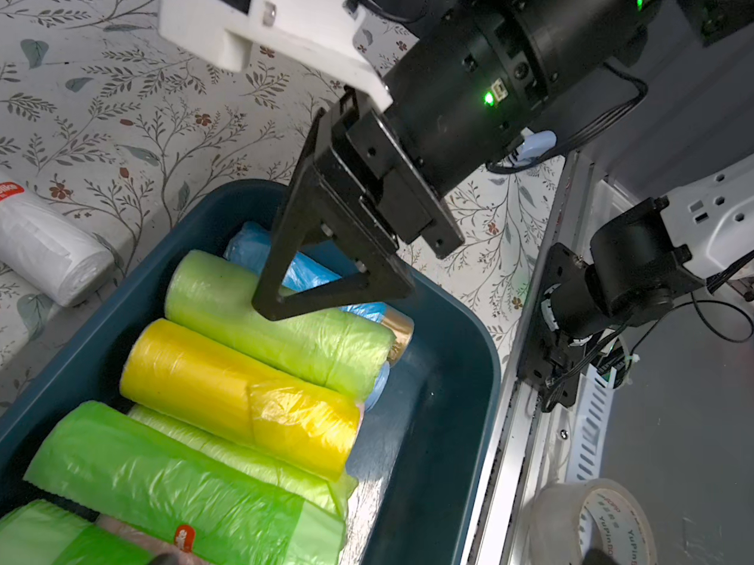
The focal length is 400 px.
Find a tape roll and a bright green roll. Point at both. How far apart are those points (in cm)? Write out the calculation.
Tape roll: at (598, 500), depth ≈ 36.2 cm
Bright green roll: at (327, 346), depth ≈ 24.2 cm
Difference in the image plane ≈ 26.5 cm
Depth difference = 36.2 − 24.2 = 12.0 cm
Distance = √(difference in the image plane² + depth difference²) = √(26.5² + 12.0²) = 29.1 cm
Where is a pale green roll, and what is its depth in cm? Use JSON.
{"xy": [323, 492], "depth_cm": 23.9}
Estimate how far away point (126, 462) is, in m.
0.188
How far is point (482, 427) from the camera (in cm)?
28.9
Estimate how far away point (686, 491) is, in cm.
44.9
